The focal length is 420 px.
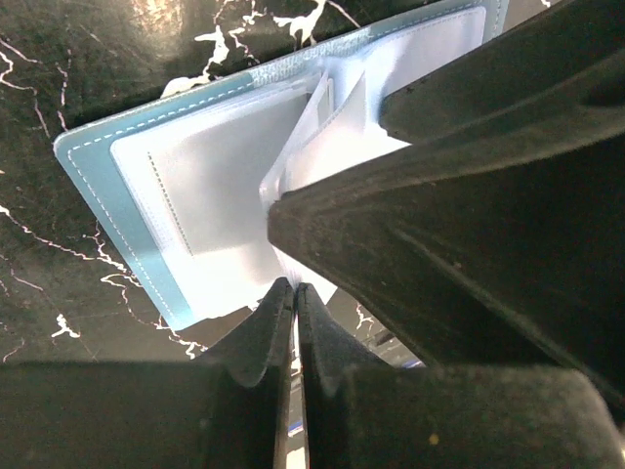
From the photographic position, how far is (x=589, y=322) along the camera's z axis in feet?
0.229

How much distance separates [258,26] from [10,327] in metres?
0.134

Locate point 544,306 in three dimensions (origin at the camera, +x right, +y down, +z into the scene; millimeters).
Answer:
(40, 12, 73)

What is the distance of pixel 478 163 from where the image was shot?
65 mm

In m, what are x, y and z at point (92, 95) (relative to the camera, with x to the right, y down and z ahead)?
(-0.059, -0.037, 0.111)

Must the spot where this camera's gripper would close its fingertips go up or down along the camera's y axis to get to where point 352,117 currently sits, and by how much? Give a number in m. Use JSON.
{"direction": "up", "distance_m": 0.058}

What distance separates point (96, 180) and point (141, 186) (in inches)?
0.53

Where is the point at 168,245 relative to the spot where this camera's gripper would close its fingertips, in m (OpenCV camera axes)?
(-0.047, -0.015, 0.007)

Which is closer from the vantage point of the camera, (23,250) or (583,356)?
(583,356)

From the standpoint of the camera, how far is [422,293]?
8.9cm

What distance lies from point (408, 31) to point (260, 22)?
5.4 centimetres

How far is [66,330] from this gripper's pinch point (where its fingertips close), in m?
0.091

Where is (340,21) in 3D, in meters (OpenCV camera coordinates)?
(0.009, -0.066, 0.132)

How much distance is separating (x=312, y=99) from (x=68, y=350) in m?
0.138

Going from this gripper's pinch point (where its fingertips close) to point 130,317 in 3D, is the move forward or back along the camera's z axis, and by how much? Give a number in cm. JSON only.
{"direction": "forward", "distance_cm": 2.3}

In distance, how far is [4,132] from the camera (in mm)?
106

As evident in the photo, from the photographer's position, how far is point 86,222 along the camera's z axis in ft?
0.440

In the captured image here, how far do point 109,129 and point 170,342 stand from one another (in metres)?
0.113

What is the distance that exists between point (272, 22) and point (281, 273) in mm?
112

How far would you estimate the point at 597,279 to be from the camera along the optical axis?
0.220 feet

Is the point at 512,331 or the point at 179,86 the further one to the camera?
the point at 179,86

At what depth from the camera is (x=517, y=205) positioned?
0.069 meters

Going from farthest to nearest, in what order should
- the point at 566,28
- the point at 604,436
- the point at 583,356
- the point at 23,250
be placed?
the point at 23,250, the point at 566,28, the point at 583,356, the point at 604,436

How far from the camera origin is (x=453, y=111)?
134mm

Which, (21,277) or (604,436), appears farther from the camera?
(21,277)

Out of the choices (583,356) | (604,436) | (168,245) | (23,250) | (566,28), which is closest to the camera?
(604,436)

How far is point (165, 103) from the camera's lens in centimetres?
12.1
